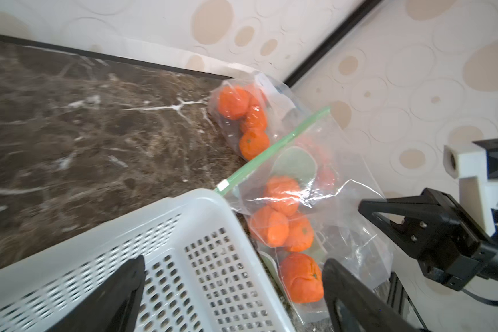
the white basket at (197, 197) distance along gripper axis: 10.8 cm
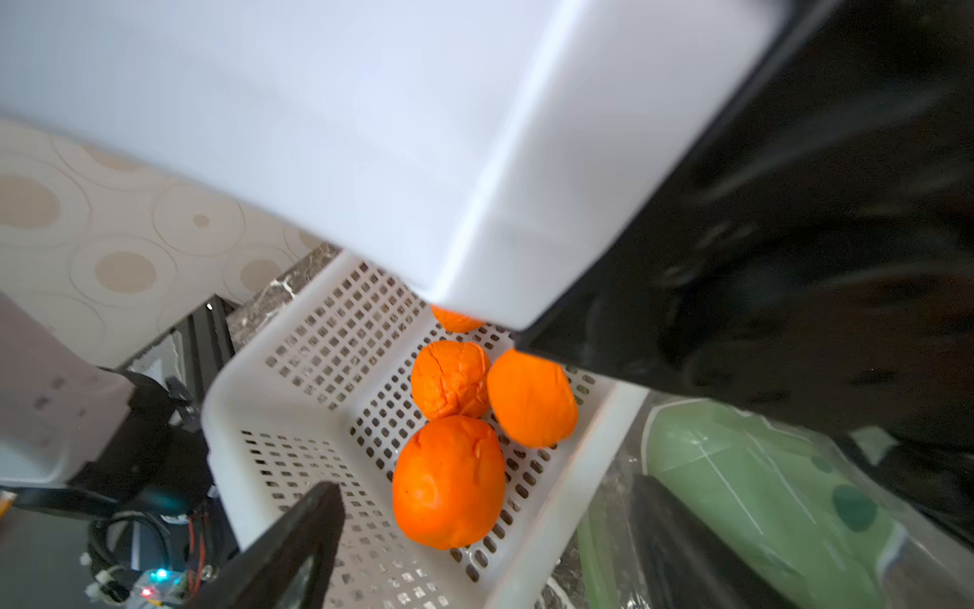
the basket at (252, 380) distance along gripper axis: 14.9 cm
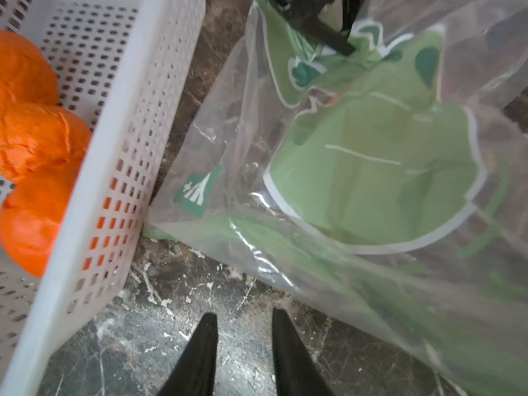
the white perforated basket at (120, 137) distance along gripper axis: 4.3 cm
